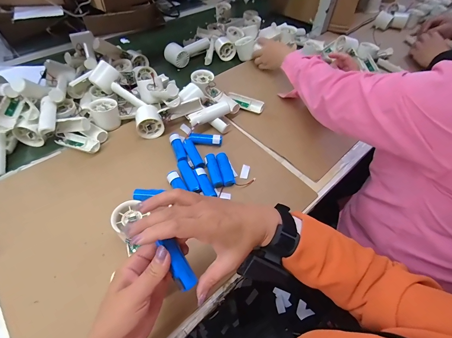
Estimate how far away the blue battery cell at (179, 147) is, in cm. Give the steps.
Endpoints: (173, 133), (182, 160)
True span ≈ 6.0 cm
Apparent span = sqrt((182 - 173)^2 + (160 - 133)^2) = 28 px
Focal length ≈ 250 px
Distance = focal length * true span / apparent span = 250 * 6.0 / 28 = 53.6 cm
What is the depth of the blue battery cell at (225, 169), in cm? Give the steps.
Endpoints: (221, 152), (230, 186)
True span ≈ 7.1 cm
Apparent span = sqrt((230 - 221)^2 + (186 - 152)^2) = 35 px
Distance = focal length * true span / apparent span = 250 * 7.1 / 35 = 50.7 cm
